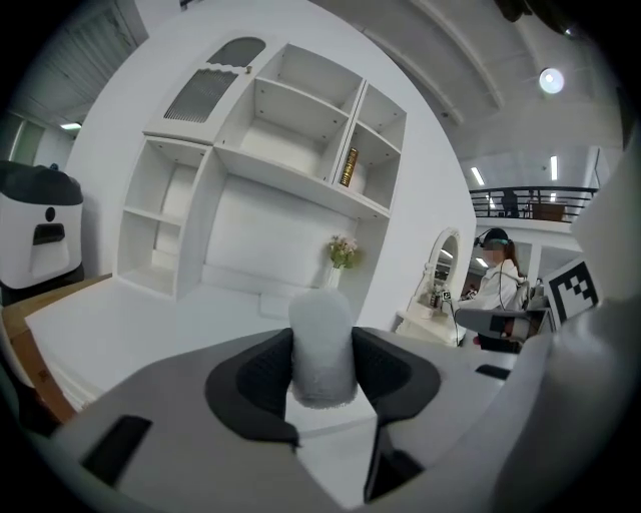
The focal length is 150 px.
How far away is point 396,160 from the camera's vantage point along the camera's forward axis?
0.592m

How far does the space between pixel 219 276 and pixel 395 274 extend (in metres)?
1.055

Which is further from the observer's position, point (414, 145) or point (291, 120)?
point (414, 145)

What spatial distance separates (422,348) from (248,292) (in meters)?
0.719

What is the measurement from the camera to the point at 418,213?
0.997 m

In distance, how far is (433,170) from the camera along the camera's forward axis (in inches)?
39.69

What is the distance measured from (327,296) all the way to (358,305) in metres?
0.592

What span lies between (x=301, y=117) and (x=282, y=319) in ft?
2.749

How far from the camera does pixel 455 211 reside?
1228mm

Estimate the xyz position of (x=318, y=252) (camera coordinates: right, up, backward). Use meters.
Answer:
(-0.013, 0.019, -0.771)

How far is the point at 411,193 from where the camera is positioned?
93.8 cm

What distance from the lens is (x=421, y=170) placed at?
3.111 ft

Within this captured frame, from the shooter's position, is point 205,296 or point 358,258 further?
point 358,258

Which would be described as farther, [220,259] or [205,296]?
[220,259]

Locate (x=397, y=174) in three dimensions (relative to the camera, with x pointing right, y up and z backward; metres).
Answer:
(0.333, 0.362, -0.578)

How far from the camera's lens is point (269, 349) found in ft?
0.255

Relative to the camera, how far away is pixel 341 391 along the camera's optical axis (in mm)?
85

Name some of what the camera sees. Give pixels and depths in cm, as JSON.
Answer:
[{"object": "small white fuzzy cylinder", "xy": [322, 345], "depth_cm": 9.7}]
